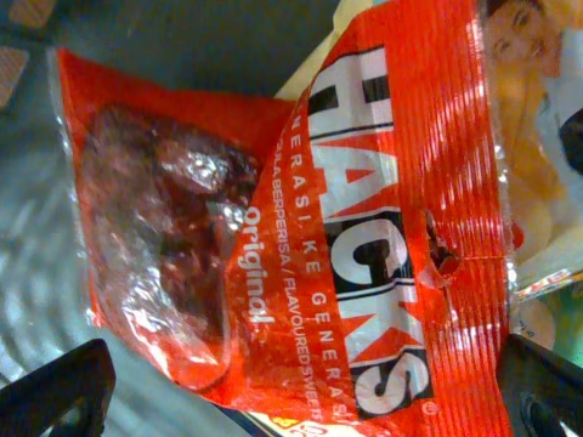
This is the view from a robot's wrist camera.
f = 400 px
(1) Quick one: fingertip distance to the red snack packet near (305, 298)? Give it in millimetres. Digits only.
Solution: 14
